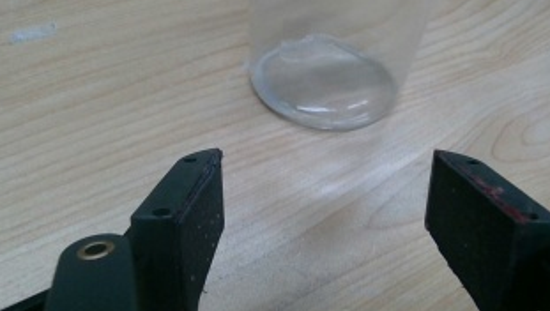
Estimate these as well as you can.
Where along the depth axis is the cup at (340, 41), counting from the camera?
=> From the viewpoint of this photo, the cup at (340, 41) is 14.8 cm away.
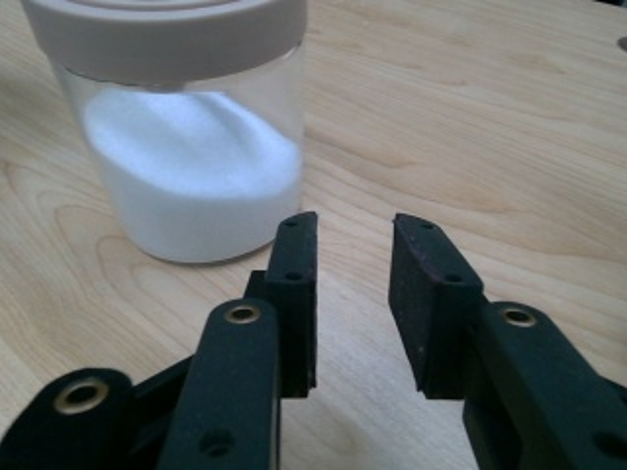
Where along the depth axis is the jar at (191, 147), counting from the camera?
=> From the viewpoint of this photo, the jar at (191, 147) is 12.4 cm away.
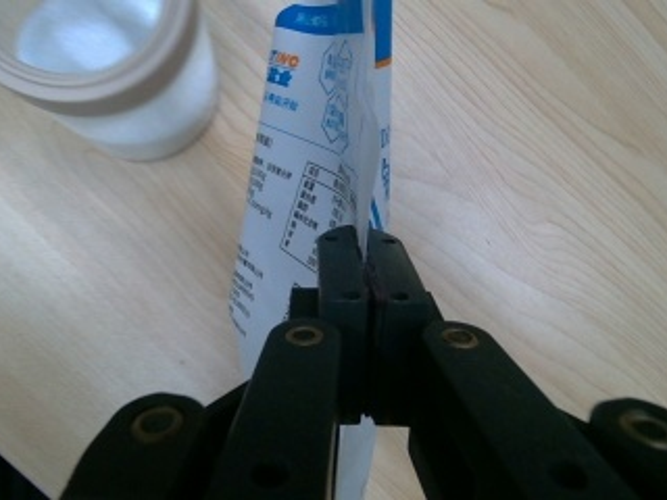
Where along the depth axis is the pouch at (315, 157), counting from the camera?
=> From the viewpoint of this photo, the pouch at (315, 157) is 12.7 cm away.
